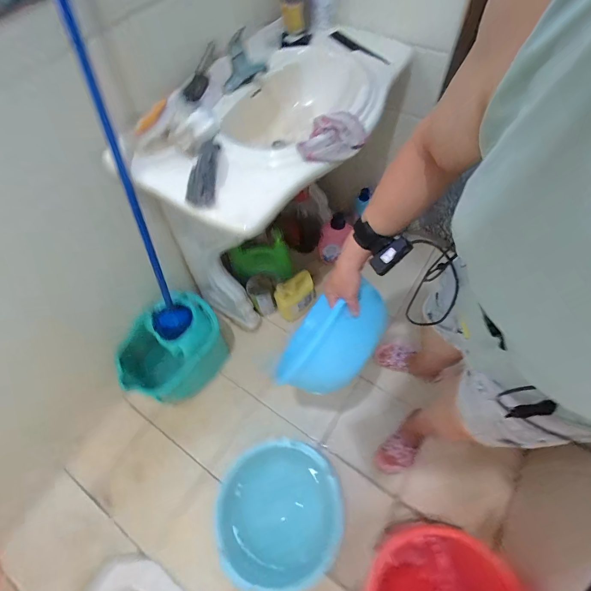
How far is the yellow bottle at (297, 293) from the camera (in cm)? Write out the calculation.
Endpoints: (277, 307), (314, 285)
Real size: about 18.0 cm
Apparent size = sqrt((314 - 277)^2 + (307 - 285)^2) = 43 px
Focal length: about 320 px
Depth = focal length * real size / apparent size = 320 * 18.0 / 43 = 134.0 cm
